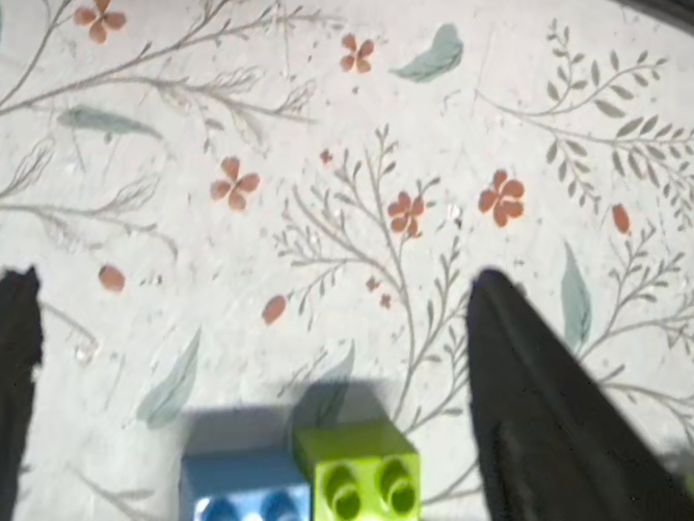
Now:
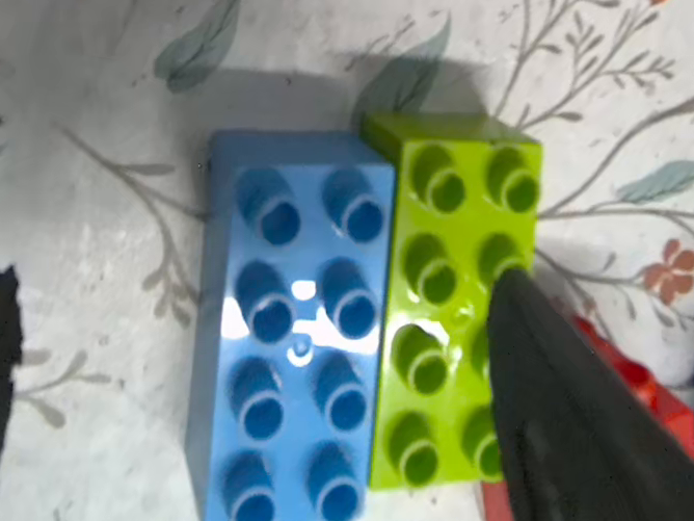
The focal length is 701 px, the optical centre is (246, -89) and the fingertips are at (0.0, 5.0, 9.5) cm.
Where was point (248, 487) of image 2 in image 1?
out of view
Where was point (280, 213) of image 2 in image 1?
out of view
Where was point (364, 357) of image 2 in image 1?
out of view
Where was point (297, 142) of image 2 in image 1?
[243, 464]
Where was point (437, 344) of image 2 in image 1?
out of view
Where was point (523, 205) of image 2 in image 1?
[406, 506]
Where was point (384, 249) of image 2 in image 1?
out of view
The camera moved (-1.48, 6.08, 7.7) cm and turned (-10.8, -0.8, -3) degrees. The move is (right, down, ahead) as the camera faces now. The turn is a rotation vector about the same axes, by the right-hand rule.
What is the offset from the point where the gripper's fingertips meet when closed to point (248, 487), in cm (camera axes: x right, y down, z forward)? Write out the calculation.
Same point in image 1: out of view, so can't triangulate
Depth: about 12.0 cm
Right of the camera: about 0.0 cm
Down from the camera: about 9.2 cm
From the fingertips = (right, down, depth) - fingertips = (0.0, 9.2, 12.0) - (0.0, 5.0, 9.5) = (0.0, 4.2, 2.5) cm
Between the fingers? no
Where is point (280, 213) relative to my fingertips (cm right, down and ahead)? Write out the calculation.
Same point in image 1: out of view, so can't triangulate
Depth: about 12.4 cm
Right of the camera: about 0.6 cm
Down from the camera: about 5.0 cm
From the fingertips = (right, down, depth) - fingertips = (0.6, 5.0, 12.4) - (0.0, 5.0, 9.5) = (0.6, 0.0, 2.9) cm
Between the fingers? no
